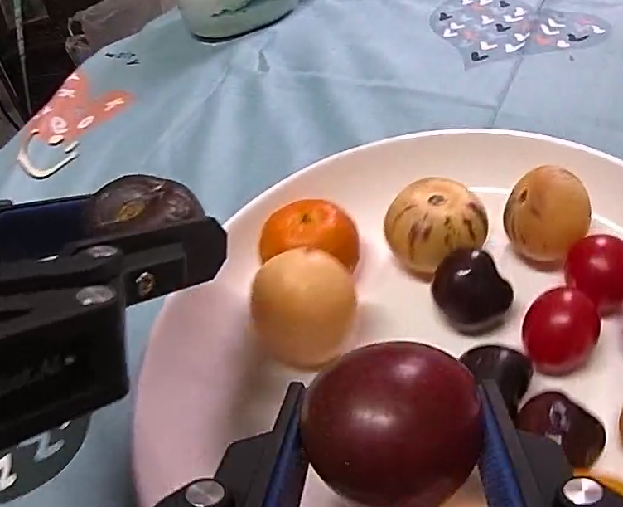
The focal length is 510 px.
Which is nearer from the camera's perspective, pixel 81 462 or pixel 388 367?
pixel 388 367

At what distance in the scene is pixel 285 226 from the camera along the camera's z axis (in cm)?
22.1

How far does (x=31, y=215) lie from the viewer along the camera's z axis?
14.6cm

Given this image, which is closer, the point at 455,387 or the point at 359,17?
the point at 455,387

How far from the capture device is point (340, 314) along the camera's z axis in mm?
189

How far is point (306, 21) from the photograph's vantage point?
0.483 meters

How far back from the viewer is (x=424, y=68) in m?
0.372

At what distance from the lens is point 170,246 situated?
0.427ft

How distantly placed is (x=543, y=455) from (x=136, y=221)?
124mm

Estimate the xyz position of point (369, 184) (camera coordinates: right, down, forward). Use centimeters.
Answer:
(2.9, -3.5, 25.3)

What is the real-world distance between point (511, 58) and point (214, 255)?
320 mm

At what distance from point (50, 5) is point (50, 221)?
5.342 feet

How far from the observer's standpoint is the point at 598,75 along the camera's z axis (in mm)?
321

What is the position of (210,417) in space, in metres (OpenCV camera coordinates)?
(-0.044, 0.067, 0.202)

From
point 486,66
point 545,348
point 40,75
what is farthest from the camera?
point 40,75

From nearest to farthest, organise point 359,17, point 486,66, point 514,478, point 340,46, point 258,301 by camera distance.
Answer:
1. point 514,478
2. point 258,301
3. point 486,66
4. point 340,46
5. point 359,17

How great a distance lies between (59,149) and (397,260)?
0.343 meters

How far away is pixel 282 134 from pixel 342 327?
192 mm

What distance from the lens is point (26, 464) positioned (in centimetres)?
21.5

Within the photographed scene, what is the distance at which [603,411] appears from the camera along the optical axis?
163 millimetres

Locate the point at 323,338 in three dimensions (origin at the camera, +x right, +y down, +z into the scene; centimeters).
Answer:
(0.4, 3.2, 19.1)

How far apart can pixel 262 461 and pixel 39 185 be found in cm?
38.3
